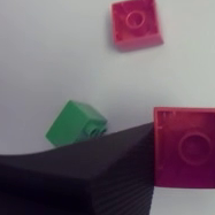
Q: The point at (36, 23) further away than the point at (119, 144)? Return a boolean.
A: true
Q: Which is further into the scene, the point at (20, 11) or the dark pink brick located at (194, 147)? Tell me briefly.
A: The point at (20, 11) lies farther out.
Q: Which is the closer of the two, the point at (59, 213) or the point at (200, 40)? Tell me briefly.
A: The point at (59, 213) is closer to the camera.
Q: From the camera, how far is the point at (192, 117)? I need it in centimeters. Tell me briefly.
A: The depth is 9.3cm.
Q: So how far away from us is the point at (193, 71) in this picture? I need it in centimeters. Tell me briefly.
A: Estimated at 17.2cm.
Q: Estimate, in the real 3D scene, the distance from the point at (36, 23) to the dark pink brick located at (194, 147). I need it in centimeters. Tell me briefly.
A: Looks like 19.0cm.
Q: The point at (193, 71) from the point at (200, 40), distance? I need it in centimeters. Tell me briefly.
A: I get 2.4cm.
